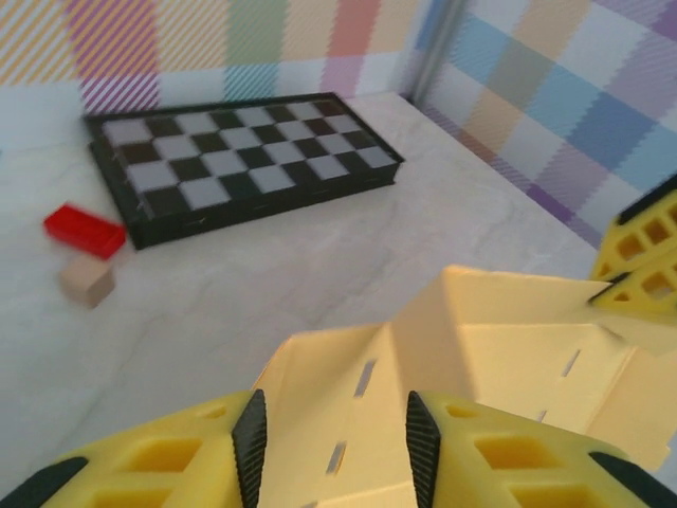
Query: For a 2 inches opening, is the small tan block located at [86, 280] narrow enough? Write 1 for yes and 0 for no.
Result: 1
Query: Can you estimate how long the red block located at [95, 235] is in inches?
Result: 3
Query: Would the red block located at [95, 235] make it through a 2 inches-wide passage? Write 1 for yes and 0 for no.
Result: 1
